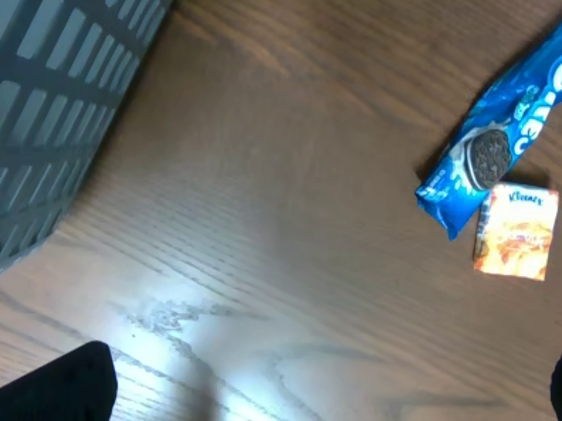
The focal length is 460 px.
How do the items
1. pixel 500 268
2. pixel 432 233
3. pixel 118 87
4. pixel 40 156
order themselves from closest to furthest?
pixel 40 156 < pixel 118 87 < pixel 500 268 < pixel 432 233

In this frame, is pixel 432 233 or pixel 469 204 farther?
pixel 432 233

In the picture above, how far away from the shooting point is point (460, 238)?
0.371 meters

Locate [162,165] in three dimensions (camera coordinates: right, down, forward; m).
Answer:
(-0.089, -0.035, 0.363)

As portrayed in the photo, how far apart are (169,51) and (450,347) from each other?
1.081ft

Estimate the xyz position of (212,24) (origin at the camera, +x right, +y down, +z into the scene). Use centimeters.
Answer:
(-5.1, -14.0, 35.3)

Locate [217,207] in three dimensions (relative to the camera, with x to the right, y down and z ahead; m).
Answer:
(-0.048, -0.002, 0.367)

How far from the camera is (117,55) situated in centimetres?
28.8

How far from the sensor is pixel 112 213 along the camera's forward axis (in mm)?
367

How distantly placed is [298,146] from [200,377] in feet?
0.662

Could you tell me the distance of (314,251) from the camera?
372 millimetres

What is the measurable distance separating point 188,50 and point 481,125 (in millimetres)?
232

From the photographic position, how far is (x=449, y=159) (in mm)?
336

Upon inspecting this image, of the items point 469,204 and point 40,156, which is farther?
point 469,204

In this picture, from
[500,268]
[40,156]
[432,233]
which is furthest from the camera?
[432,233]

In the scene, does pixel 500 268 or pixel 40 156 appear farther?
pixel 500 268

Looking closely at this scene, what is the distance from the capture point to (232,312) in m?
0.376

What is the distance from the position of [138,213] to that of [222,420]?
181 millimetres

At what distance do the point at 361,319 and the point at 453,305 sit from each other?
0.262 ft

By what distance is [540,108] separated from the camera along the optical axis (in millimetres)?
319

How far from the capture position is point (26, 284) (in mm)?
372

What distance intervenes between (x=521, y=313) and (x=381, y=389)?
138 millimetres

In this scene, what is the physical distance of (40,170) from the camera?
262 mm
